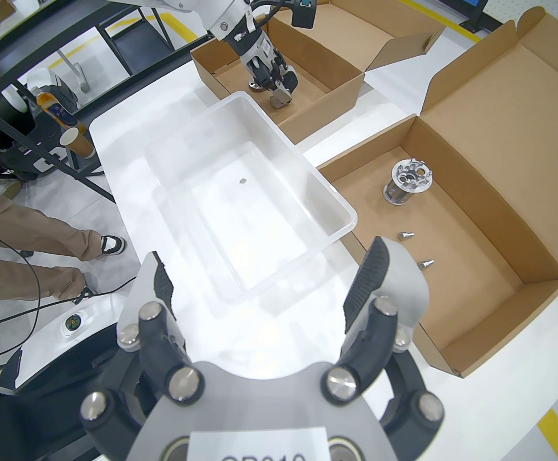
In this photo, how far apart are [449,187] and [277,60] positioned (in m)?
0.394

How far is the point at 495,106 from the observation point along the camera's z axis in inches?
10.95

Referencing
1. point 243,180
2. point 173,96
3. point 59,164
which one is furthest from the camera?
point 59,164

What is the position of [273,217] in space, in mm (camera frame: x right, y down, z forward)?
(-2, -17, 371)

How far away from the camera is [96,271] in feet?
3.508

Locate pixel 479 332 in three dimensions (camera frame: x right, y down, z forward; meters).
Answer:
(0.277, 0.139, 0.263)

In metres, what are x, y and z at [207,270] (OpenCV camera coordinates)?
(-0.110, 0.070, 0.341)

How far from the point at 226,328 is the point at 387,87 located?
1.624m

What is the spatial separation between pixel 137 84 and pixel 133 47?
1.315 metres

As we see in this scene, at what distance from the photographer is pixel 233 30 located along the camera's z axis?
31.7 centimetres

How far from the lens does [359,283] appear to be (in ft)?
0.311

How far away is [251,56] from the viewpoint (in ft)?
1.134

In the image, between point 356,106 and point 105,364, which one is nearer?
point 356,106

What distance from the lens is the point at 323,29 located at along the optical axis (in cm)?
44.9

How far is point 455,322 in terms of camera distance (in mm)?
289

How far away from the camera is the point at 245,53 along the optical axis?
344 mm

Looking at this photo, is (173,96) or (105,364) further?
(105,364)

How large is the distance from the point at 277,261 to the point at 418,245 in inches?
8.91

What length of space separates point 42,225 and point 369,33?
134.6 centimetres

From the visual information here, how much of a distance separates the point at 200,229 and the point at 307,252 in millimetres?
211

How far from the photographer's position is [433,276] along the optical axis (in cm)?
31.1

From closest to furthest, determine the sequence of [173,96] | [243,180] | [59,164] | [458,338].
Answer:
[458,338], [243,180], [173,96], [59,164]

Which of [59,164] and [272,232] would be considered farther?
[59,164]
